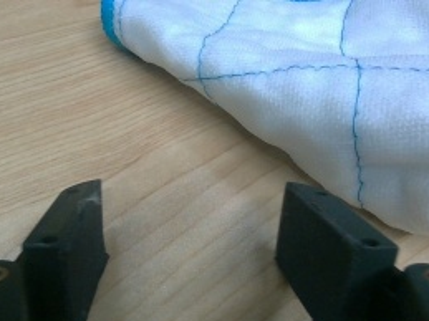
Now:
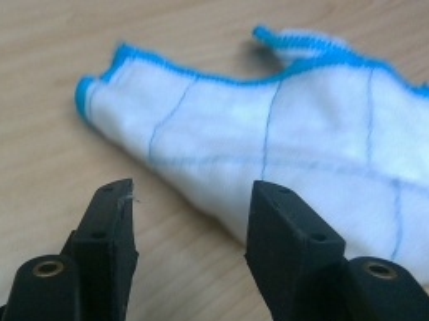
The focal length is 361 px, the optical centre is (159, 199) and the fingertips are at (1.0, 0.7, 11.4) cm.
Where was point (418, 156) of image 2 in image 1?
out of view
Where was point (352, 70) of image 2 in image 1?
out of view
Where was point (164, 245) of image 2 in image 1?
[216, 187]
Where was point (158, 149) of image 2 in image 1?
[210, 63]
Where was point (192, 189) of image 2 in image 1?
[258, 111]
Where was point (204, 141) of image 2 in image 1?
[271, 50]
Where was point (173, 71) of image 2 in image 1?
out of view
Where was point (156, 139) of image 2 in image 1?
[207, 51]
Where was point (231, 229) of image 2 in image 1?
[306, 166]
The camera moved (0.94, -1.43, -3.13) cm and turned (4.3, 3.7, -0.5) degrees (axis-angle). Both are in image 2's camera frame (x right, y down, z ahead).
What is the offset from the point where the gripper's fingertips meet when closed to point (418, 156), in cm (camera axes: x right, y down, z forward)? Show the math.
In image 1: out of view, so can't triangulate
Depth ≈ 15.8 cm
Right of the camera ≈ 11.5 cm
Down from the camera ≈ -1.9 cm
Offset = (right, down, depth) - fingertips = (11.5, -1.9, 15.8) - (1.0, 0.7, 11.4) = (10.5, -2.6, 4.4) cm
Between the fingers? no
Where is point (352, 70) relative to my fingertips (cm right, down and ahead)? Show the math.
In image 1: out of view, so can't triangulate
Depth ≈ 17.5 cm
Right of the camera ≈ 9.5 cm
Down from the camera ≈ -6.3 cm
Offset = (right, down, depth) - fingertips = (9.5, -6.3, 17.5) - (1.0, 0.7, 11.4) = (8.5, -7.0, 6.1) cm
Between the fingers? no
